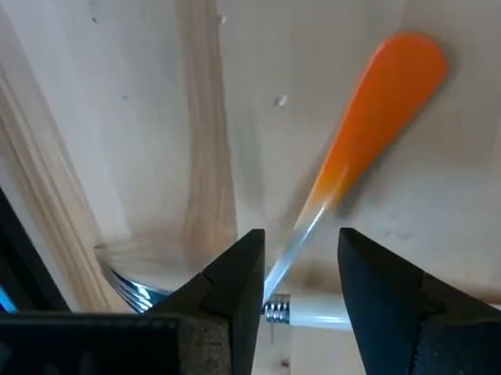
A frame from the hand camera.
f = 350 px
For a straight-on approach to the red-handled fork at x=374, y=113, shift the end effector 15 millimetres to the right and 43 millimetres up.
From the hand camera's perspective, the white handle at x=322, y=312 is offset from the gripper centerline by 30 millimetres down.
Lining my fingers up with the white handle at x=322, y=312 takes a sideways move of 7 millimetres to the right.
